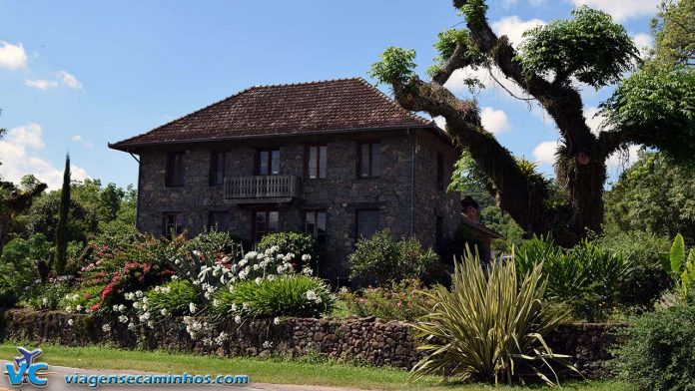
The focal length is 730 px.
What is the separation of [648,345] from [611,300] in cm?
296

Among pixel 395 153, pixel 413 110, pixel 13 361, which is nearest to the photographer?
pixel 13 361

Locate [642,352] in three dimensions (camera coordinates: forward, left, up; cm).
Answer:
(1001, -404, -215)

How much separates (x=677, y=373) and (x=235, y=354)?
877cm

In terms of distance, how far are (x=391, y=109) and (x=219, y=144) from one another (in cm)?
737

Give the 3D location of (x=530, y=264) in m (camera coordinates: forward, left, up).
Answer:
(12.91, -3.23, -1.22)

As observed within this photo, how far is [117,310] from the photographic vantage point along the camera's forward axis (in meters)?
17.8

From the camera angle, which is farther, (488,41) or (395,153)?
(395,153)

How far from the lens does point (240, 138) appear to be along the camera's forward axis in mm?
28453

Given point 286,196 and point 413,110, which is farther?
point 286,196

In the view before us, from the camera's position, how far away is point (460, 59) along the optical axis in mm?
21203

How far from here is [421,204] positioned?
27266mm

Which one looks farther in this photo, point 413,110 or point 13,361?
point 413,110

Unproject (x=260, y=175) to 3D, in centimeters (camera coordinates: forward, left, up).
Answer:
(2914, 348, 82)

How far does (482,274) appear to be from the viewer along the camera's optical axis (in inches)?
466

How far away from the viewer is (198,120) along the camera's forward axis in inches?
1224

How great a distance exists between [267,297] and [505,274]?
575cm

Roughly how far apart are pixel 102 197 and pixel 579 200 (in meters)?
44.1

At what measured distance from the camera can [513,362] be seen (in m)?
11.4

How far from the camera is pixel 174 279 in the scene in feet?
58.8

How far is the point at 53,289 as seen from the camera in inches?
820

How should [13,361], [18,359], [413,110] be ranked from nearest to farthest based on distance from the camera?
[18,359], [13,361], [413,110]

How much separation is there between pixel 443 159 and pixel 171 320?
16220mm
